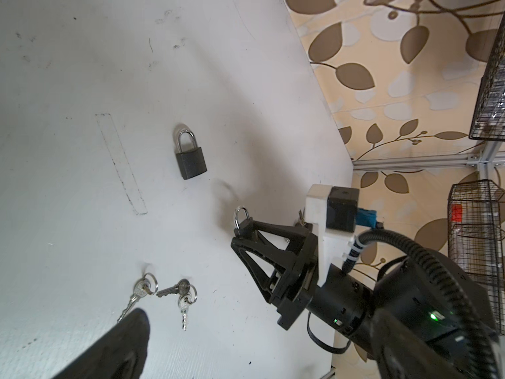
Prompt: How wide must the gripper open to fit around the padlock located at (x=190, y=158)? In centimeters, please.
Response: 3.0 centimetres.

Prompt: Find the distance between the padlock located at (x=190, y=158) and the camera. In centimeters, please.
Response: 24.9 centimetres.

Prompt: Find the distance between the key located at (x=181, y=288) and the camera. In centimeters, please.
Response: 25.4 centimetres.

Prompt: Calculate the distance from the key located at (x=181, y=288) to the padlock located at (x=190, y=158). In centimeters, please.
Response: 13.9 centimetres.

